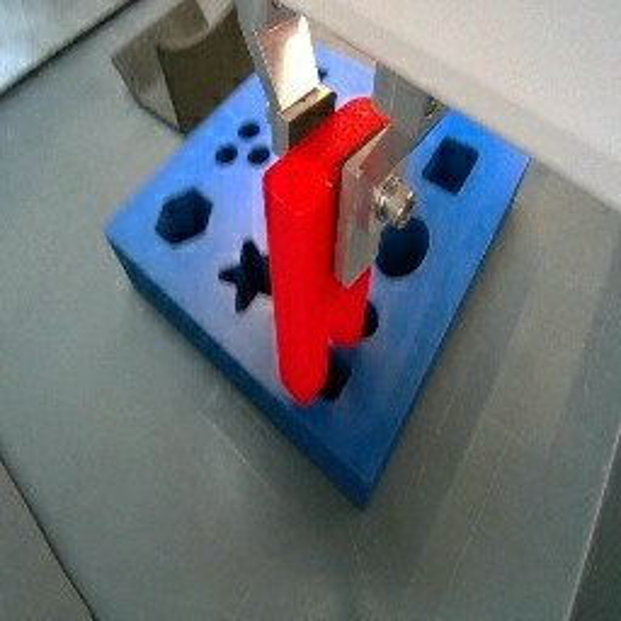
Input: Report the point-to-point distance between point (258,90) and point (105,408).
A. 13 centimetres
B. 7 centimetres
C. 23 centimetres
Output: C. 23 centimetres
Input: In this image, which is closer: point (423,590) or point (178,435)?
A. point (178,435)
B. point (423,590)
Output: B. point (423,590)
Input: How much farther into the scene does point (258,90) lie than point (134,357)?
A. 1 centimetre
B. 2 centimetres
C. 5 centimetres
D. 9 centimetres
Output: C. 5 centimetres
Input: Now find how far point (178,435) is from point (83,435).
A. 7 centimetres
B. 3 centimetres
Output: A. 7 centimetres
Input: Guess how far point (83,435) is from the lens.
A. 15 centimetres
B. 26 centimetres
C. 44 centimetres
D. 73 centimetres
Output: B. 26 centimetres
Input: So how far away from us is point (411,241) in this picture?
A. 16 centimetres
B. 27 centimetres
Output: B. 27 centimetres
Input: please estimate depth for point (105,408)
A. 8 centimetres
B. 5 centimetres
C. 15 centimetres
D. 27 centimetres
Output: D. 27 centimetres
